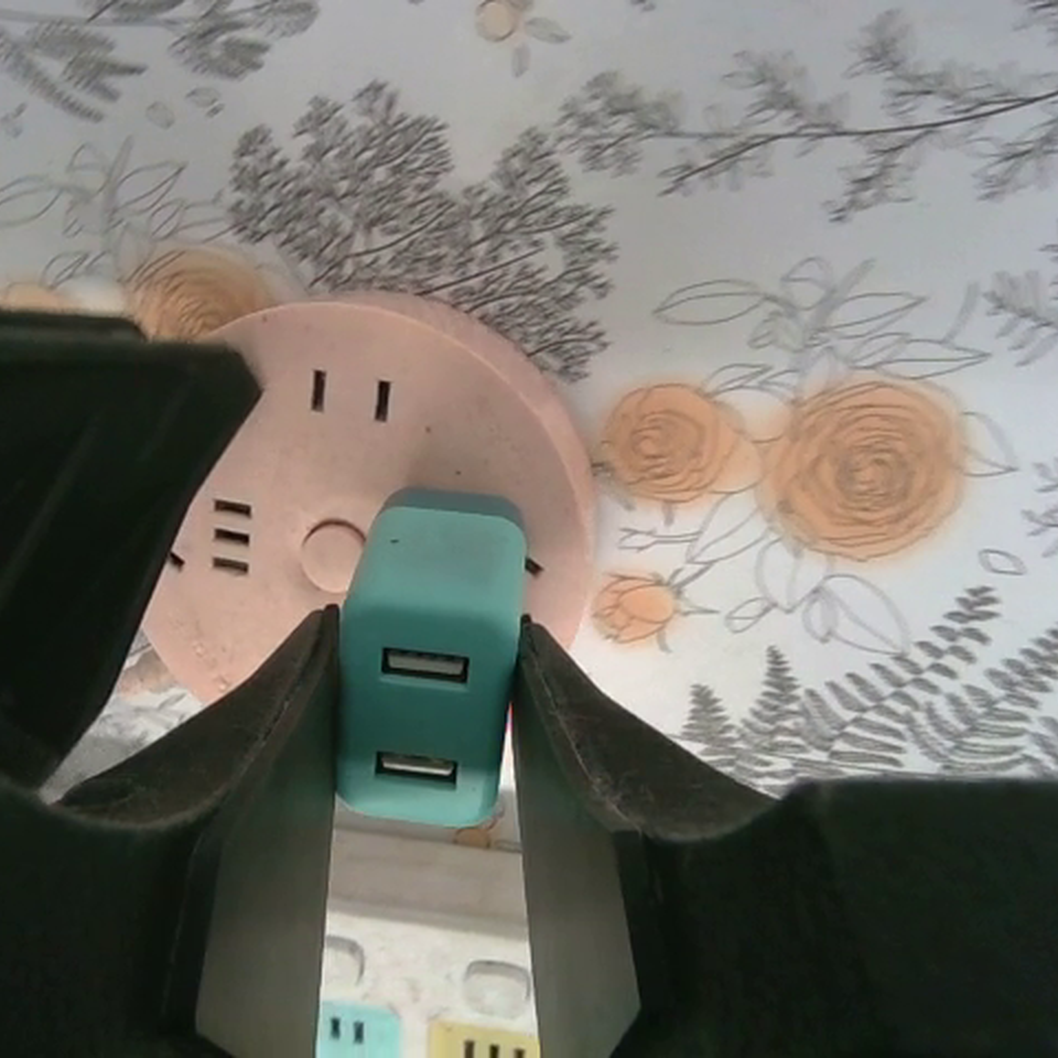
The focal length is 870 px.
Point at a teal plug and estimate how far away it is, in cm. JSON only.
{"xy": [430, 616], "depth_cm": 12.4}
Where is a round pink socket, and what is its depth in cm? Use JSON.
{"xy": [393, 395], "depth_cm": 15.8}
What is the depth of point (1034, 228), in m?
0.161
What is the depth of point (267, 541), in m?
0.172
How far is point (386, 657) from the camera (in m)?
0.120
